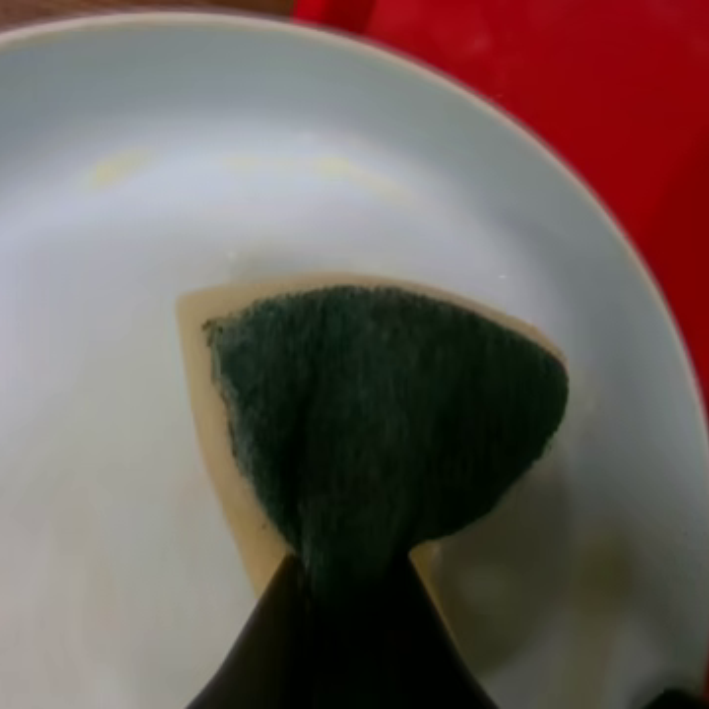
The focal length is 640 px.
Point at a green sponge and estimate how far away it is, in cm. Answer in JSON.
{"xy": [394, 396], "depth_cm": 10.4}
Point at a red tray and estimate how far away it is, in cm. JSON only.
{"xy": [700, 109], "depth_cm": 15.4}
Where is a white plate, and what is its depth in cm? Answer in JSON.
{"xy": [101, 164], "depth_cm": 12.0}
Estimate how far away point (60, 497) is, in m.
0.12
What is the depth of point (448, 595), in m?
0.13
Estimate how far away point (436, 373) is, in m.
0.11
